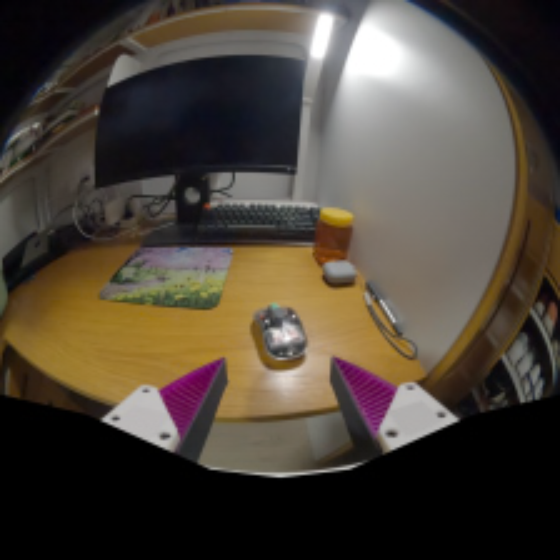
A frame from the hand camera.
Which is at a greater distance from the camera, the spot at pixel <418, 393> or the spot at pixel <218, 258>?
The spot at pixel <218, 258>
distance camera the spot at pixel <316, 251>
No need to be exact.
48 centimeters
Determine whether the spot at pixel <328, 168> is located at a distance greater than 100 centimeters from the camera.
No
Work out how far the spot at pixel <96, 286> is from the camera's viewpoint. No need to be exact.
34 centimeters
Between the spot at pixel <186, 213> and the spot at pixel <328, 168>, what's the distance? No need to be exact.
44 centimeters
